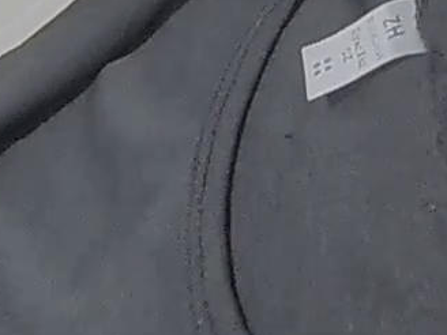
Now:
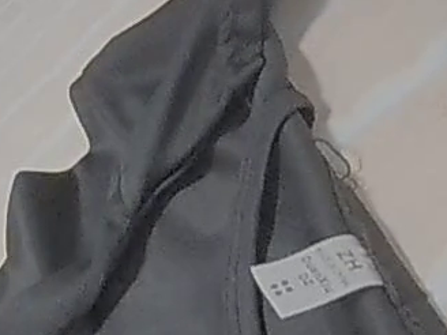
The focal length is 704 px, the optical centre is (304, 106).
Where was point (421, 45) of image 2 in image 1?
out of view
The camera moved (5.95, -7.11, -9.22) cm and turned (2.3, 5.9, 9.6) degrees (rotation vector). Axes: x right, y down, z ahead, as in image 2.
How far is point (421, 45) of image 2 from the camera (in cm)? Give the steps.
Match in image 1: out of view, so can't triangulate
Depth by eye ≈ 24.7 cm
